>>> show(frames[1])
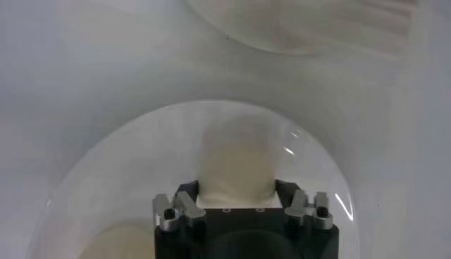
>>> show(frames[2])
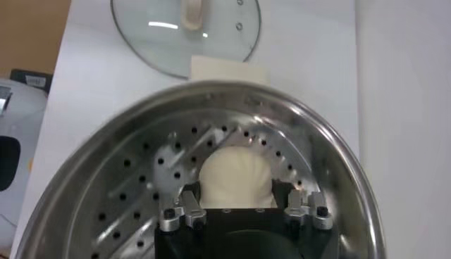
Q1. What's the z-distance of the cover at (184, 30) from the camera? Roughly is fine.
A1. About 43 centimeters.

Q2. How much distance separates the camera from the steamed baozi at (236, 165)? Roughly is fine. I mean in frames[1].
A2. About 25 centimeters.

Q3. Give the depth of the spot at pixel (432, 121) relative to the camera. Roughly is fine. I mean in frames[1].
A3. About 31 centimeters.

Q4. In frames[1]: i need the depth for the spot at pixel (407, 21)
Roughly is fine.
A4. About 29 centimeters.

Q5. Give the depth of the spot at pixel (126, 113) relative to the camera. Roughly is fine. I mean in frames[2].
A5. About 18 centimeters.

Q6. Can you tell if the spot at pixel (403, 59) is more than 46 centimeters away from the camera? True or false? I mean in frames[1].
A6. False.

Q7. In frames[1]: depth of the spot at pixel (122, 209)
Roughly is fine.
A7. About 21 centimeters.

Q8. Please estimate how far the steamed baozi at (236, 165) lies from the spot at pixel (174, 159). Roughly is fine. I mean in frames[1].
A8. About 7 centimeters.

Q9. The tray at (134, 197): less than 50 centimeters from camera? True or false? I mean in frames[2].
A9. True.

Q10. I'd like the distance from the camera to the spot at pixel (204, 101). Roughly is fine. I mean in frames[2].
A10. About 24 centimeters.

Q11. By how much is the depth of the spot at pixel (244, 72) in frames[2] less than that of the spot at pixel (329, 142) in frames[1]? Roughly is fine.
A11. 4 centimeters.

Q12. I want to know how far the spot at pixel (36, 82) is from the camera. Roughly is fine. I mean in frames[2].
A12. About 95 centimeters.

